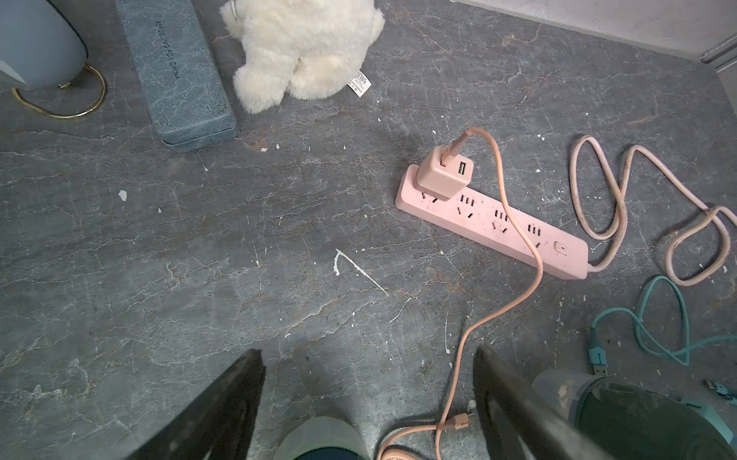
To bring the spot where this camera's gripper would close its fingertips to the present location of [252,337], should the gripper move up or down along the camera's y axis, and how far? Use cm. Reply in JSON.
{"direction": "down", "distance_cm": 4.8}

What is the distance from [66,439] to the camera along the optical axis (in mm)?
190

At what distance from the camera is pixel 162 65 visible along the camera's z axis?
24.2 cm

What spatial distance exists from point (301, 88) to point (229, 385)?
27.7cm

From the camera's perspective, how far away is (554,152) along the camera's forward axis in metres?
0.36

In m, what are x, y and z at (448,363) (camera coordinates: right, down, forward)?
(0.082, 0.135, 0.259)

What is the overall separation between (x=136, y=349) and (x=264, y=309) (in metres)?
0.10

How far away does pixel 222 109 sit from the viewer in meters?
0.24

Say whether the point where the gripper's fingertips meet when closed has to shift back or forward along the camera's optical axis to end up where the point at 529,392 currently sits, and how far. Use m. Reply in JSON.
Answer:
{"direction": "back", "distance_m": 0.029}

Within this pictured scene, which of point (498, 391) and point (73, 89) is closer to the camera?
point (498, 391)

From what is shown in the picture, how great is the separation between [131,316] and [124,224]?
3.03 inches

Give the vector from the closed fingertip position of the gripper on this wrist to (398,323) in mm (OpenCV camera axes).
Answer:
(31, 48, 164)

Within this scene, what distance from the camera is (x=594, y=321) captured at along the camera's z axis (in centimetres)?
29.9

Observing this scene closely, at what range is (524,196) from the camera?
332 mm

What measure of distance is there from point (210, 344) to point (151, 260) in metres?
0.09

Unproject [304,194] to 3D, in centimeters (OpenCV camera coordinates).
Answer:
(-6.7, -2.5, 27.3)

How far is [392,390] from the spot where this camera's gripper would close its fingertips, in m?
0.18

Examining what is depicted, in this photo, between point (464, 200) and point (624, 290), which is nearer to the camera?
point (464, 200)

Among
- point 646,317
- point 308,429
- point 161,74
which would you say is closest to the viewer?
point 308,429

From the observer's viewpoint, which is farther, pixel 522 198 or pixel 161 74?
pixel 522 198

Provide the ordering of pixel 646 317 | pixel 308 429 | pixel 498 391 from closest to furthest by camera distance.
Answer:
pixel 498 391
pixel 308 429
pixel 646 317

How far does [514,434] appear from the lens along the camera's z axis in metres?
0.07

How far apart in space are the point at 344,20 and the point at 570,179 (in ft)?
1.12

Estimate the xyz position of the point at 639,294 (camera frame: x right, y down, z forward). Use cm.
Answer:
(34.9, 9.0, 33.0)

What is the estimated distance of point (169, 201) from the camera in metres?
0.24

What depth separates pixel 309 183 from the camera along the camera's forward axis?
277 mm

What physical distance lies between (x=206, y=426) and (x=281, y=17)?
0.25 metres
